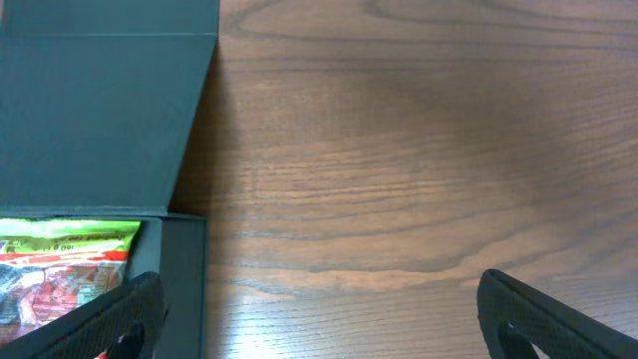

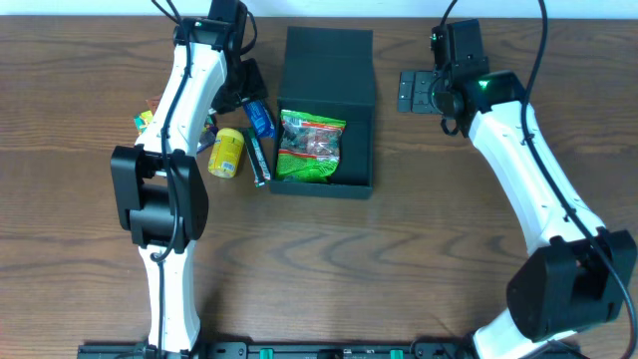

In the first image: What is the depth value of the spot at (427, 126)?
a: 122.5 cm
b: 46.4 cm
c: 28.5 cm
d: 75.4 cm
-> c
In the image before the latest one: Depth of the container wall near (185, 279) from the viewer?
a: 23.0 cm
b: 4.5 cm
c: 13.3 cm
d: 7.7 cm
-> a
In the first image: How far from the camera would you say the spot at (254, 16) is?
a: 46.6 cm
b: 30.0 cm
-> b
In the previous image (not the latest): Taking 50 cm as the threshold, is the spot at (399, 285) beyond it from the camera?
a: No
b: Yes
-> a
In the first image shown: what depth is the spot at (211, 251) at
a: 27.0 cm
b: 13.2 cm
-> a
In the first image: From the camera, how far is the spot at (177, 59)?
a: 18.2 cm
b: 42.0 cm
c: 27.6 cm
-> c
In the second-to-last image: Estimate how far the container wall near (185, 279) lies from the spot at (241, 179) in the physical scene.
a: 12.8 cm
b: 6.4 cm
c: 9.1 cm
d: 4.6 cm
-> c
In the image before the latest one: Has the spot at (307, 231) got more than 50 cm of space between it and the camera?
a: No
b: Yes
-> a
